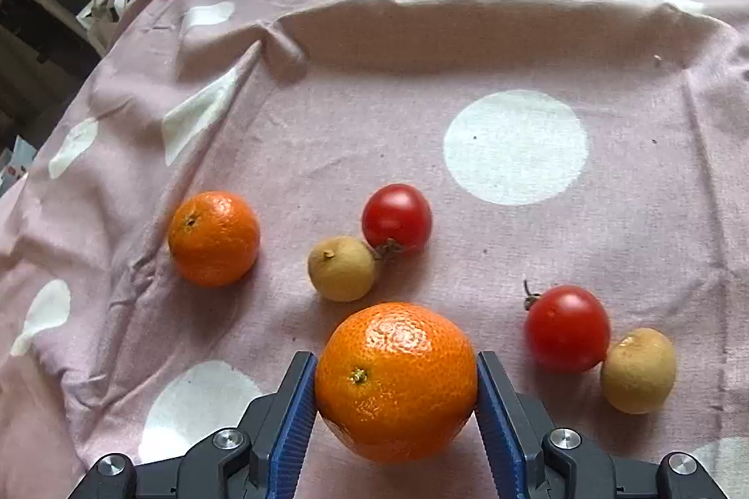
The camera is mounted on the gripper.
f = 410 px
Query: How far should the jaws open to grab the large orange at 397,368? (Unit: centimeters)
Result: 4.3cm
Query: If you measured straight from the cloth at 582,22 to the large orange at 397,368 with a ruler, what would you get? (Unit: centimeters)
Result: 19.9cm
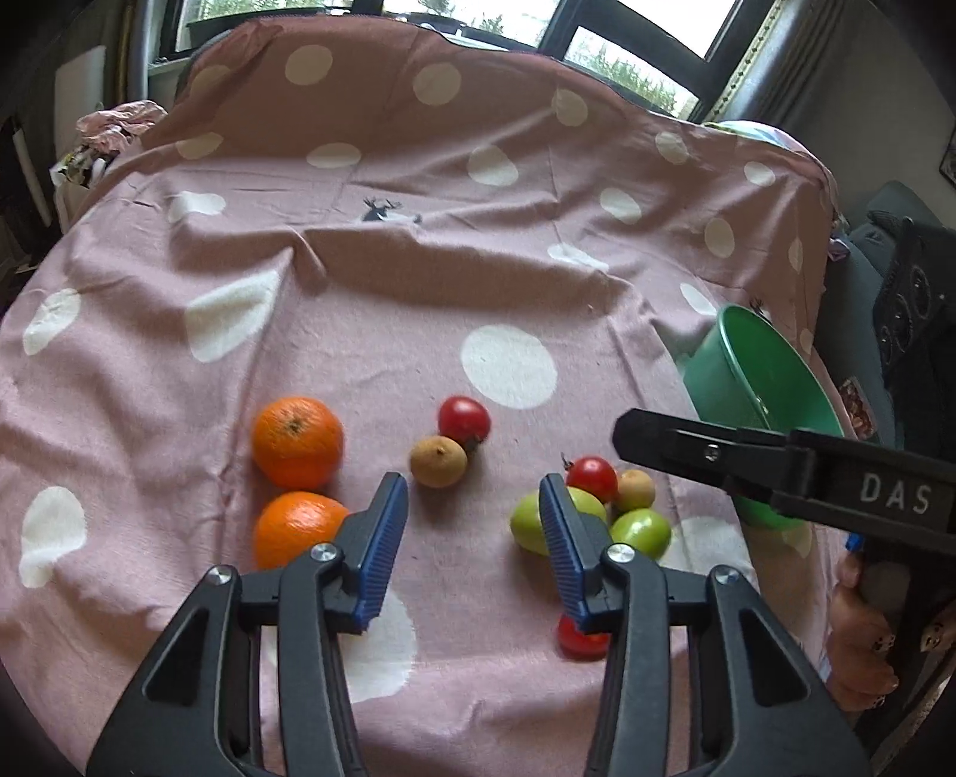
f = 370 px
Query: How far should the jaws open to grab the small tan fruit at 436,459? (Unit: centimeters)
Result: 2.7cm
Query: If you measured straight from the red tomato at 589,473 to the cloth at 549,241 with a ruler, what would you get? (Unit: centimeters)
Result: 27.8cm
